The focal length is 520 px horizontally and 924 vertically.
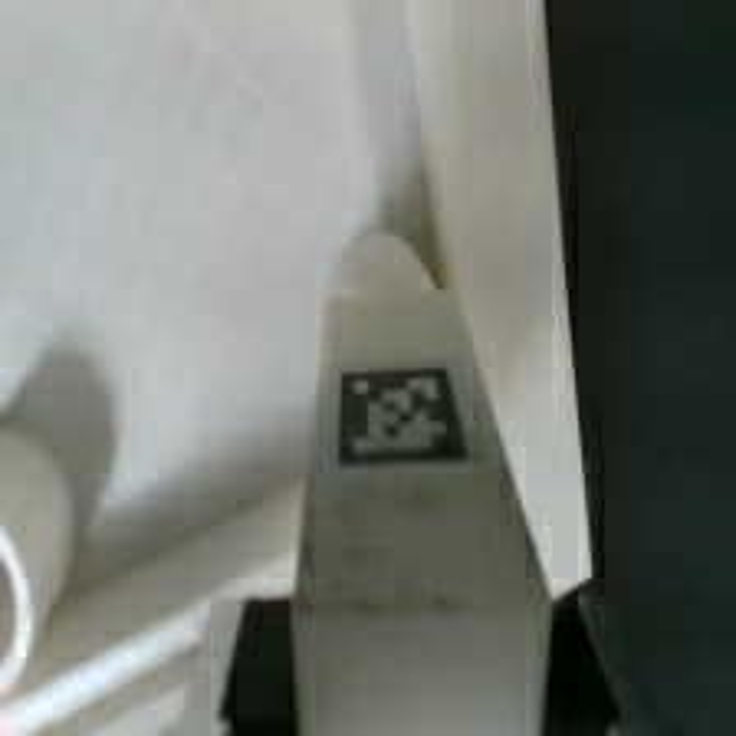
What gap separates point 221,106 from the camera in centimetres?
14.3

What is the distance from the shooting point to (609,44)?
0.482 feet

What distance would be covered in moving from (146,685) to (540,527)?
0.368 ft

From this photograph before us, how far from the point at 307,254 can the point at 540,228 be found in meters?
0.065

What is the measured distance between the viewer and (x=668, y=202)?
15.6 centimetres

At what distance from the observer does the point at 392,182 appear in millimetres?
149

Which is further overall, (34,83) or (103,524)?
(103,524)

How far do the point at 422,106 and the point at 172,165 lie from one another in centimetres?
7.0

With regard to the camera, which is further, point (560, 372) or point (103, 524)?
point (103, 524)

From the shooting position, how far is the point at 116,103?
0.463ft

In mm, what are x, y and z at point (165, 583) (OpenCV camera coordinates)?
(-61, 36, 152)

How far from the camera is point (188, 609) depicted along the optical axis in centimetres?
14.1

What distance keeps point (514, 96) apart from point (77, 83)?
114mm

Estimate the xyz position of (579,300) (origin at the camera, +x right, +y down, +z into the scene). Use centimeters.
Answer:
(6.3, -1.1, 16.0)

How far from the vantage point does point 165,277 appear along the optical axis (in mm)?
150

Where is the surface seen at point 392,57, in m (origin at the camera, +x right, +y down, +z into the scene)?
(0.005, -0.047, 0.143)

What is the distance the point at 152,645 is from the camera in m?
0.143

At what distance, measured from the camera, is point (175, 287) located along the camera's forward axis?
151 mm

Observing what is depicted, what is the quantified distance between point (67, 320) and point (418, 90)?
4.22 inches

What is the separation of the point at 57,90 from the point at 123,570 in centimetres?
8.2
